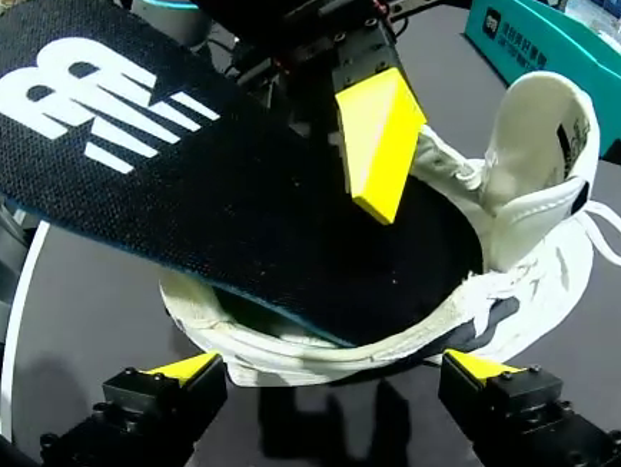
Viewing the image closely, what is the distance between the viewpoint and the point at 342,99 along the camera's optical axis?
8.3 cm

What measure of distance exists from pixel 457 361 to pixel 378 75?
9.9 cm

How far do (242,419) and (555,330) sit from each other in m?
0.247

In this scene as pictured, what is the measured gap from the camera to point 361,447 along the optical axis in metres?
0.152

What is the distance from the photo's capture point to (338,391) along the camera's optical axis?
17.3 cm

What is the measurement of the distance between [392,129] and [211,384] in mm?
105

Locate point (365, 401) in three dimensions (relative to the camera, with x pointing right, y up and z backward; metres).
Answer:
(0.033, -0.106, -0.168)

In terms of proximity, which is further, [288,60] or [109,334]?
[109,334]

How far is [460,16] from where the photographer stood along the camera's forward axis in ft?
1.842

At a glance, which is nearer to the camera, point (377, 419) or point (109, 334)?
point (377, 419)

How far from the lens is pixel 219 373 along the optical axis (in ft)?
0.358

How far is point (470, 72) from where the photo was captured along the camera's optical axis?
0.381 m

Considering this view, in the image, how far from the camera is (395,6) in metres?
0.102

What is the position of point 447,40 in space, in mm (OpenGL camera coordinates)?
(250, 372, -450)

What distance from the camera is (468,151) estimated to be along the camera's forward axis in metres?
0.282

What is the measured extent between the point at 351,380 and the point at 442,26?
68.3 cm

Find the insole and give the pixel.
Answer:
(182,191)

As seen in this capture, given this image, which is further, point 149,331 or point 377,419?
point 149,331
